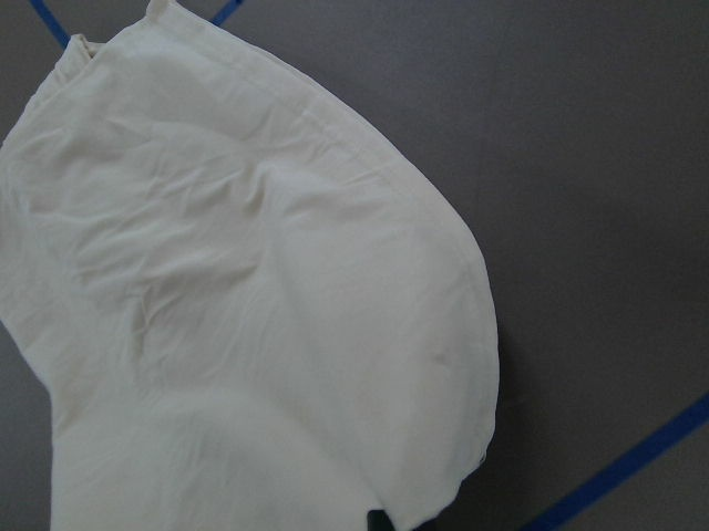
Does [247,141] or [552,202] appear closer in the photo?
[552,202]

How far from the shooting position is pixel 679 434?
9.55 inches

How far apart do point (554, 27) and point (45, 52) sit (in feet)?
1.296

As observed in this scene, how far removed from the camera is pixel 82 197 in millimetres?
367

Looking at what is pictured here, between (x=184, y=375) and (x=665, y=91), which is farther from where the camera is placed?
(x=184, y=375)

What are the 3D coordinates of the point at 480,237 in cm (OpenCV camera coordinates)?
(7.1, -1.5, 29.3)

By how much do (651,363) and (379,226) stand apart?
0.153 metres

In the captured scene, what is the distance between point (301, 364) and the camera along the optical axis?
0.888ft

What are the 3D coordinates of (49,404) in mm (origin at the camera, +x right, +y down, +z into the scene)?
(-218, 100, 363)

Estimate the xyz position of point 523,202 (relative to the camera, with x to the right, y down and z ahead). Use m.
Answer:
(0.094, -0.034, 0.289)

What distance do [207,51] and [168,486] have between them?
28.6 cm

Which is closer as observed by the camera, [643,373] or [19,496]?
[643,373]

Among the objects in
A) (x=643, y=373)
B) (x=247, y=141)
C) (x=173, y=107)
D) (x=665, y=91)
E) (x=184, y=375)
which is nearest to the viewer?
(x=643, y=373)

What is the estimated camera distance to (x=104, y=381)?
0.337 metres

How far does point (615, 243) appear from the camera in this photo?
27.1 cm

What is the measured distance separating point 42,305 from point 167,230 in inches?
4.39

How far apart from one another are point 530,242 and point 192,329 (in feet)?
0.684

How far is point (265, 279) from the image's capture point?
0.304 metres

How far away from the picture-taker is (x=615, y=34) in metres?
0.289

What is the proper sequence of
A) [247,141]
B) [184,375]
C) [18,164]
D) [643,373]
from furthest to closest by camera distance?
[18,164] → [247,141] → [184,375] → [643,373]

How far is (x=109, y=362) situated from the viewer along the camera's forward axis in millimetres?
337

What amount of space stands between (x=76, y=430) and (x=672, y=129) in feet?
1.298

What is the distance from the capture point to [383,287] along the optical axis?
0.818 feet
